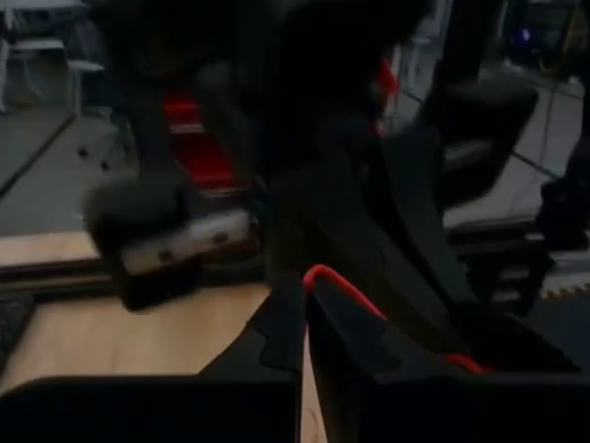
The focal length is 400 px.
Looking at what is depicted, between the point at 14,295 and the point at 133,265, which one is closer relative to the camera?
the point at 133,265

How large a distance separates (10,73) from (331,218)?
5046mm

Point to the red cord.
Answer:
[323, 271]

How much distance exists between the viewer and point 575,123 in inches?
145.08

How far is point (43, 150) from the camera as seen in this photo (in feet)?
10.162

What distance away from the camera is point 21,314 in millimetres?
482

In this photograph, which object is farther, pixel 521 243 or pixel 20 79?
pixel 20 79

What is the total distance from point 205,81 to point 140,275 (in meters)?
0.124

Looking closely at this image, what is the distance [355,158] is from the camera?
6.17 inches

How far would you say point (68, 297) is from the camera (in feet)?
1.745

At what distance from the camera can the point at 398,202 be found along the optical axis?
0.147m

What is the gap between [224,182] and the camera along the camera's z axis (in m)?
1.915

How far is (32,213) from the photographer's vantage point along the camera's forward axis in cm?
224.8

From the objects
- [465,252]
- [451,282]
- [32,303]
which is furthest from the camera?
[465,252]

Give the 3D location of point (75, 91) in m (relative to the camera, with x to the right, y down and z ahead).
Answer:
(-1.521, -0.899, 2.659)

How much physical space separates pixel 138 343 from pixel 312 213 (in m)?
0.417

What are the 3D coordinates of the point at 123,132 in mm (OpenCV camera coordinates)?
(-1406, -730, 3177)

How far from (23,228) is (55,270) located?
191.5cm
